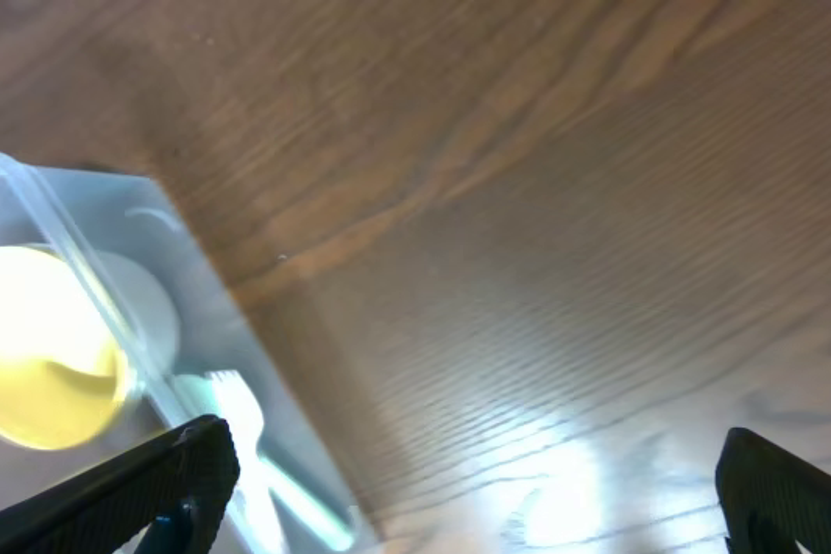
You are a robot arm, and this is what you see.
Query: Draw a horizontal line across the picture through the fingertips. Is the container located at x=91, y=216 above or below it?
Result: above
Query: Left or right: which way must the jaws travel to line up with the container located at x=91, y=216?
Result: left
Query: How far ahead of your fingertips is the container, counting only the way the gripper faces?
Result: 20.4 centimetres
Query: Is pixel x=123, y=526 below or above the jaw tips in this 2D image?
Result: below
